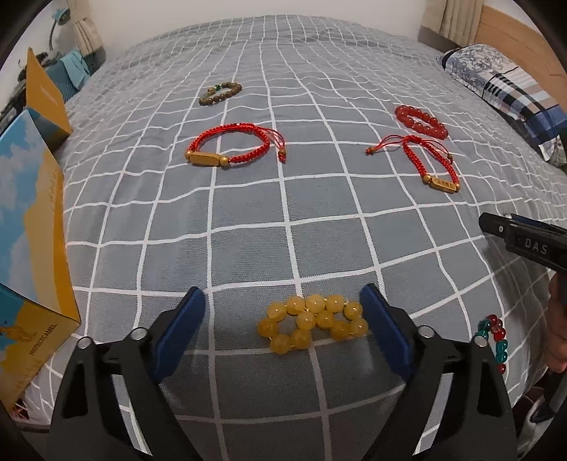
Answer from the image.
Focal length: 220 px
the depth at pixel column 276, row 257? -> Roughly 12.3 centimeters from the viewpoint.
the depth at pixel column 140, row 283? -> Roughly 11.2 centimeters from the viewpoint.
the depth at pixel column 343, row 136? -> Roughly 18.1 centimeters from the viewpoint.
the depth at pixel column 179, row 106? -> Roughly 22.4 centimeters from the viewpoint.
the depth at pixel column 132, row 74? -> Roughly 43.6 centimeters from the viewpoint.
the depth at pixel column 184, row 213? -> Roughly 14.0 centimeters from the viewpoint.
